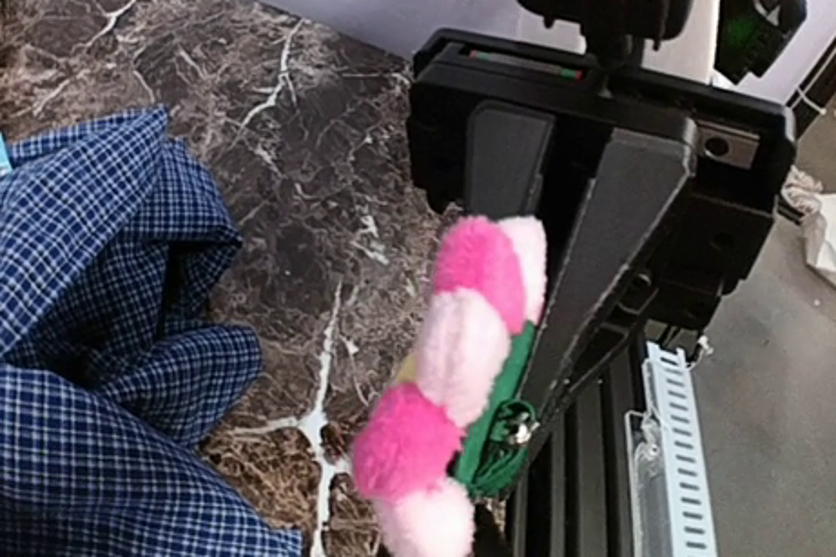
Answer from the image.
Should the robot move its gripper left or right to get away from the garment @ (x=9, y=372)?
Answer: Right
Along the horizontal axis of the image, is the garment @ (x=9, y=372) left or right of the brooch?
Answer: Left
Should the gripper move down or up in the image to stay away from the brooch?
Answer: Down
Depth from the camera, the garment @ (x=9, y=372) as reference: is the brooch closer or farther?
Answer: Closer
